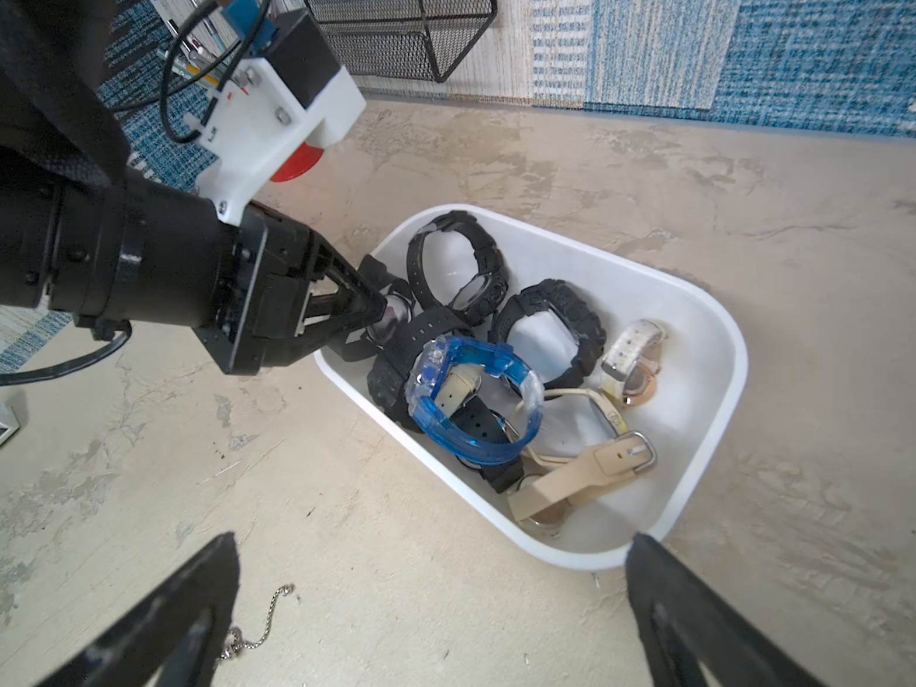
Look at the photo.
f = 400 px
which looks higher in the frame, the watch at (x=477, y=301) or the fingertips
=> The watch at (x=477, y=301)
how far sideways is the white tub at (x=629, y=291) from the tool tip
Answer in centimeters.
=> Right: 12.4 cm
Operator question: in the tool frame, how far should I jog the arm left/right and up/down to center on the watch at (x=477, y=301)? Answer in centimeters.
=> Right: 3.1 cm, down: 2.1 cm
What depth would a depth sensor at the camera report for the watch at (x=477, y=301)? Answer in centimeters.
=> Approximately 29.7 cm
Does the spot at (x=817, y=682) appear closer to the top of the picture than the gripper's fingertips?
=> No
